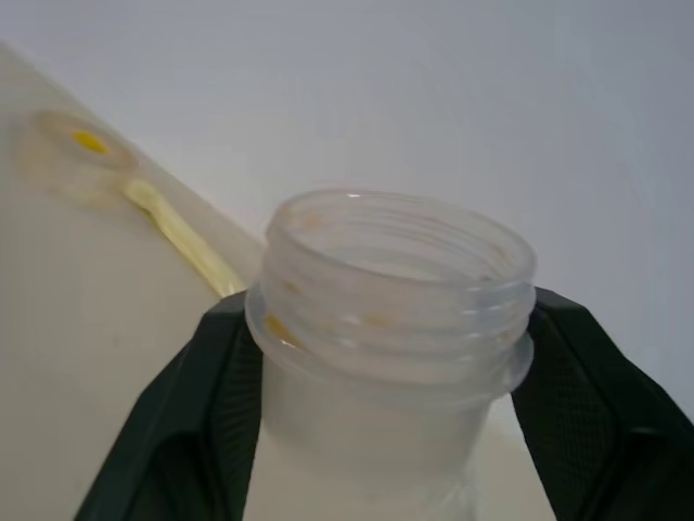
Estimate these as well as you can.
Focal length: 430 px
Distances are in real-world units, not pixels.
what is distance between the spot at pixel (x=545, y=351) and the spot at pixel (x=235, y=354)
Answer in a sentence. The distance separating the spot at pixel (x=545, y=351) and the spot at pixel (x=235, y=354) is roughly 52 mm.
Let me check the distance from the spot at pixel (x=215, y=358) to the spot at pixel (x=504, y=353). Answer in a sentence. The straight-line distance between the spot at pixel (x=215, y=358) and the spot at pixel (x=504, y=353) is 47 mm.
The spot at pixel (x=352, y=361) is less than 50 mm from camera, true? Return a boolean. False
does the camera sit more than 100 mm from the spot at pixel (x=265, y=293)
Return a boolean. False
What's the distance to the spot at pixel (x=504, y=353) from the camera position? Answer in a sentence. The spot at pixel (x=504, y=353) sits 72 mm from the camera.
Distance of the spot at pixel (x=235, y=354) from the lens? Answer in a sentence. The spot at pixel (x=235, y=354) lies at roughly 66 mm from the camera.
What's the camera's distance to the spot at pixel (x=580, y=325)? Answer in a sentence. Looking through the camera, the spot at pixel (x=580, y=325) is about 71 mm away.
